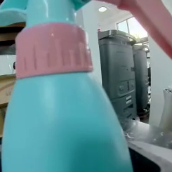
<question>Distance between the surface at [3, 62] and the surface at [140, 51] please</question>
<answer>1.6 m</answer>
<question>What margin of depth does the surface at [140, 64] have over the surface at [3, 62]?</question>
<answer>0.5 m</answer>
<question>Work out how far the surface at [91, 44] is from the surface at [140, 64].</question>
<answer>1.0 m</answer>
<question>Roughly how far is the surface at [102, 24] from the surface at [139, 46] in the actual scene?</question>
<answer>6.4 m</answer>
<question>Is the surface at [102, 24] less than 20 m away from where the picture was taken? Answer yes or no.</question>
<answer>Yes</answer>
<question>Which of these two is further from the camera: the surface at [140, 58], the surface at [91, 44]?</question>
<answer>The surface at [140, 58]</answer>
<question>At what distance from the camera does the surface at [140, 51] appear?</question>
<answer>1.3 m</answer>
